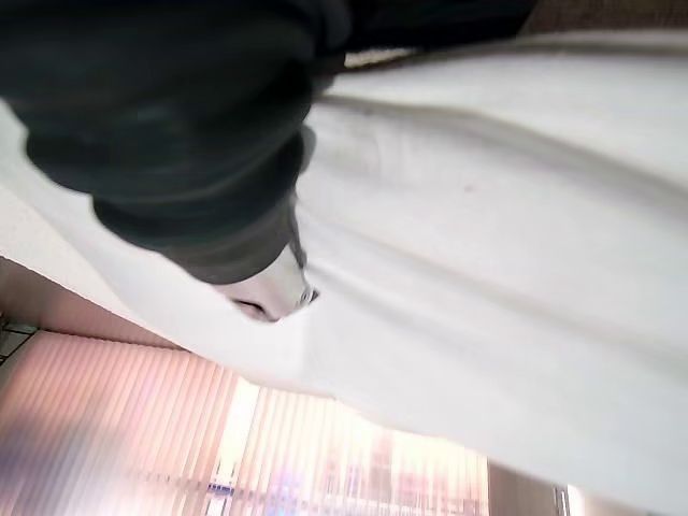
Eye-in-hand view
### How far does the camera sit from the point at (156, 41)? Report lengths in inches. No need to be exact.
5 inches

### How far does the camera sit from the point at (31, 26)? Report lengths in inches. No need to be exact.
4 inches

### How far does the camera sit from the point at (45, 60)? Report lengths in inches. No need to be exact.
4 inches

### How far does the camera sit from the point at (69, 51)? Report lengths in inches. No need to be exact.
4 inches

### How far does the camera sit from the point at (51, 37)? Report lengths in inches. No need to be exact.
4 inches

